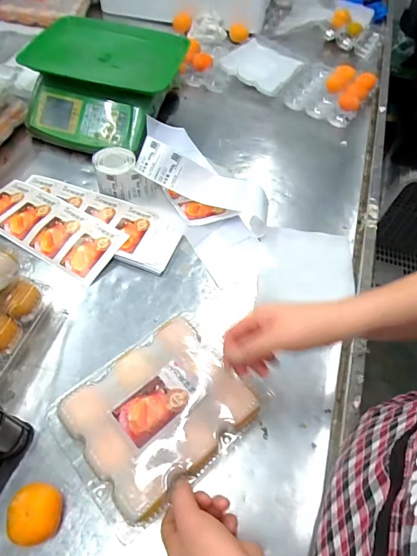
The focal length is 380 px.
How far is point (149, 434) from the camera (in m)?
0.42
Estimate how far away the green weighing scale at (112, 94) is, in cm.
77.1
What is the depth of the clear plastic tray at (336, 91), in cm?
91.3
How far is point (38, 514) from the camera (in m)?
0.36
